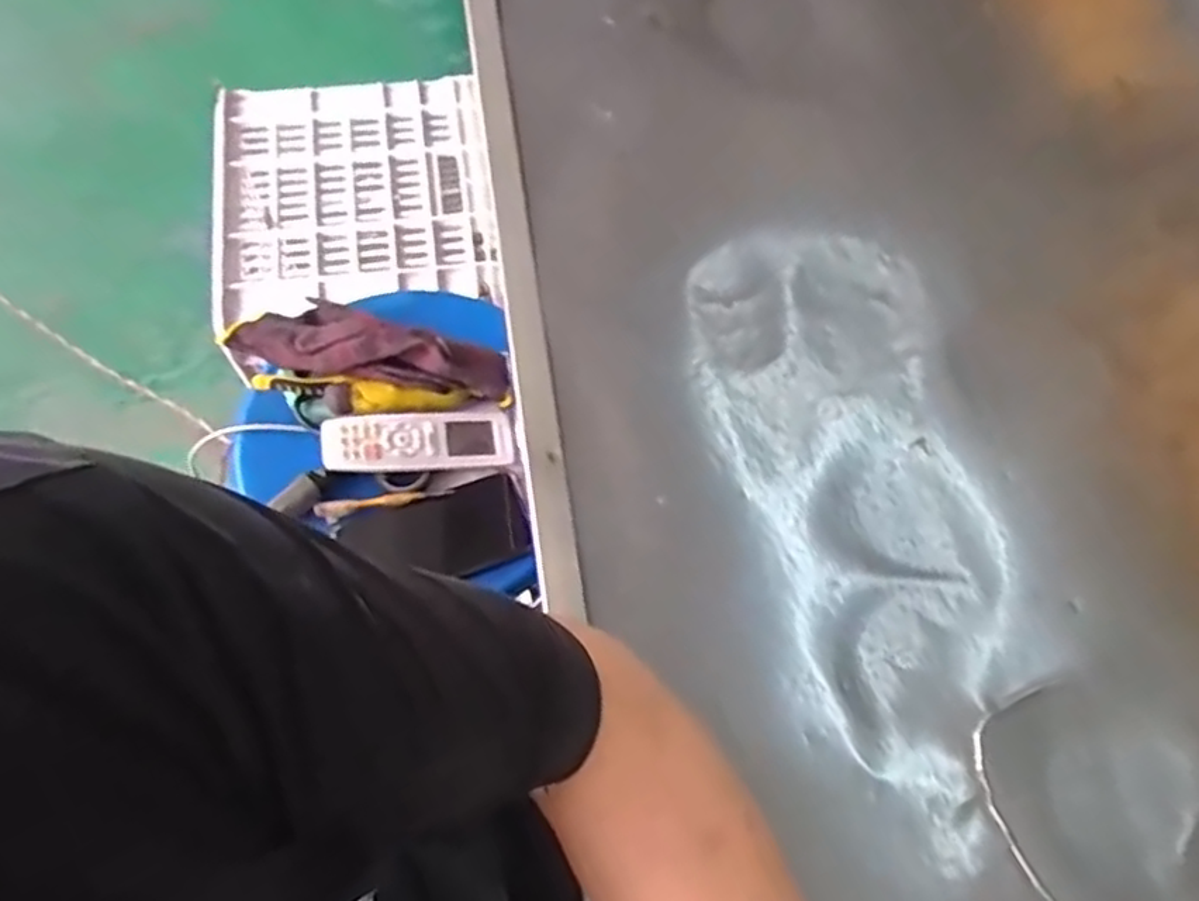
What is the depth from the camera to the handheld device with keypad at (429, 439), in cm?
74.1
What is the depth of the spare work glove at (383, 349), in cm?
75.4
